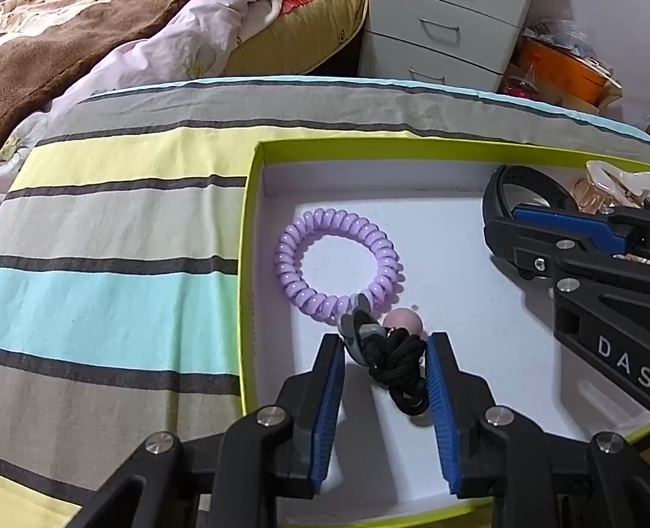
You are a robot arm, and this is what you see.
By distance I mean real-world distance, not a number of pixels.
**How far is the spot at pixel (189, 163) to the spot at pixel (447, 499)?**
About 19.8 centimeters.

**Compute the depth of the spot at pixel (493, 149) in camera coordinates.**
About 17.1 centimeters.

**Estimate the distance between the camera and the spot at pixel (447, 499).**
About 10.4 centimeters.

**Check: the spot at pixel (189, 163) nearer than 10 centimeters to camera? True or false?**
False.

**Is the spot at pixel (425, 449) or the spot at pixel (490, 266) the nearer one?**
The spot at pixel (425, 449).

